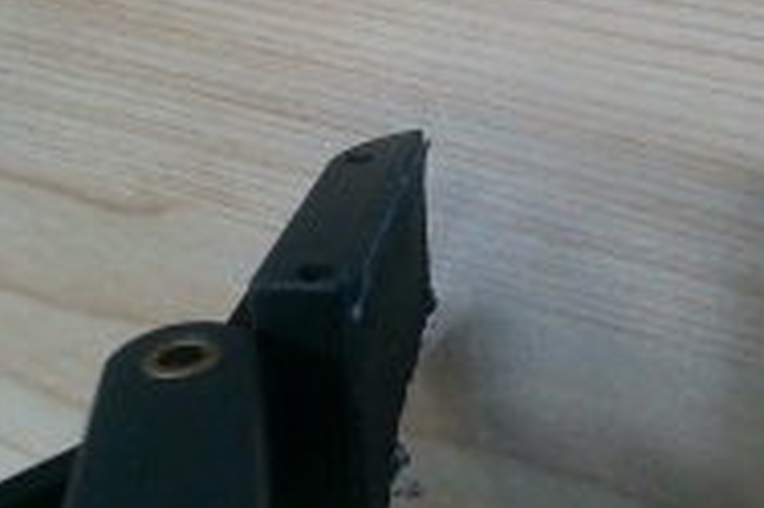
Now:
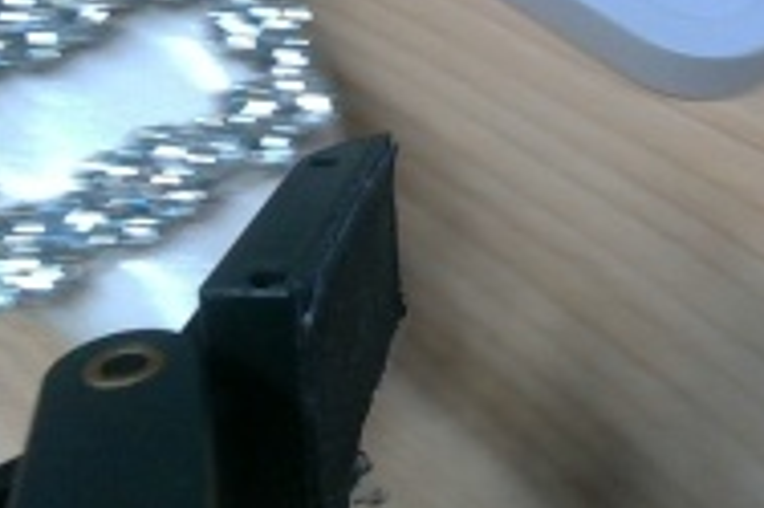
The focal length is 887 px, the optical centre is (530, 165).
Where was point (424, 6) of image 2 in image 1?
out of view
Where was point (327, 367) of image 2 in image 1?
on the gripper
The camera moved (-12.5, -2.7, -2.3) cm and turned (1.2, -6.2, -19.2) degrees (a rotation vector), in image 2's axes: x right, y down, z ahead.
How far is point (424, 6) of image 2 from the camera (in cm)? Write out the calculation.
Same point in image 1: out of view, so can't triangulate
Depth ≈ 18.4 cm
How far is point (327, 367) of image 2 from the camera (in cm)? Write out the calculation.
Same point in image 1: it moves with the camera, so can't triangulate
Depth ≈ 7.2 cm
